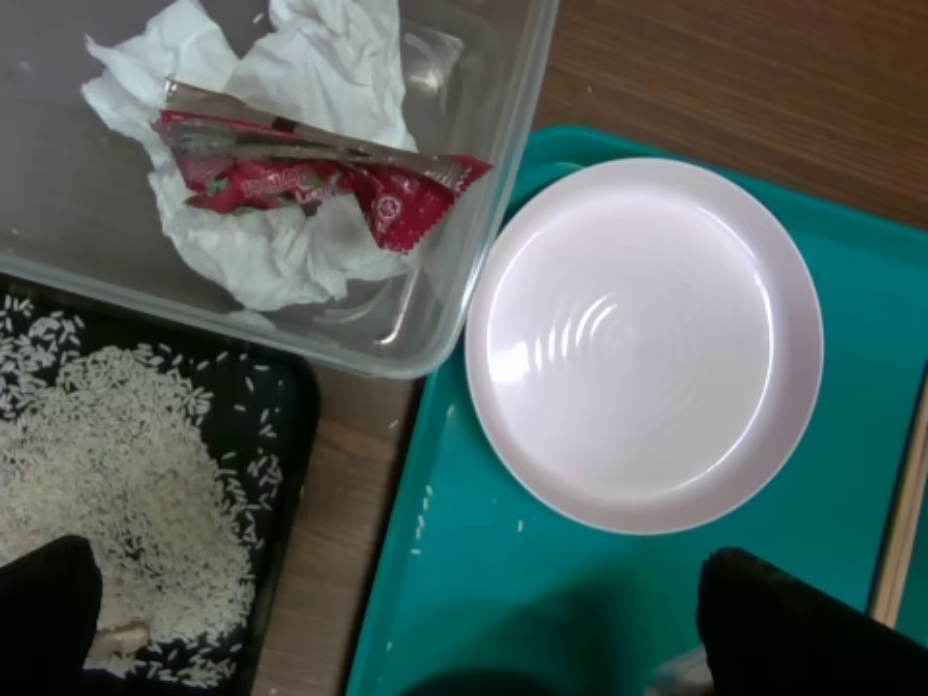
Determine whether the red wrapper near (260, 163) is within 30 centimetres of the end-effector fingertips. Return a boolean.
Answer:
True
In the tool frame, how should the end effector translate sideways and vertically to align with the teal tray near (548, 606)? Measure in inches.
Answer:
right by 3.0 and down by 7.5
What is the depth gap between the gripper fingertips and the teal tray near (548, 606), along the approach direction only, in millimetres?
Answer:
164
